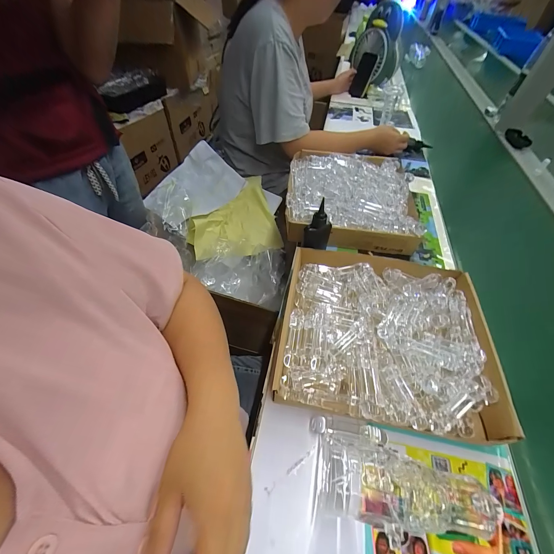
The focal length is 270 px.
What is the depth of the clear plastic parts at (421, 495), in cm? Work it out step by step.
Edge pixels: (317, 466), (495, 534)
Actual size ≈ 21.0 cm
Size in pixels = √((495 − 317)² + (534 − 466)²) = 191 px
Distance = focal length × actual size / size in pixels = 270 × 21.0 / 191 = 29.7 cm
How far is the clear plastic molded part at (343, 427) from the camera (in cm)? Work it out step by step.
Edge pixels: (309, 423), (387, 436)
Actual size ≈ 10.3 cm
Size in pixels = √((387 − 309)² + (436 − 423)²) = 79 px
Distance = focal length × actual size / size in pixels = 270 × 10.3 / 79 = 35.2 cm
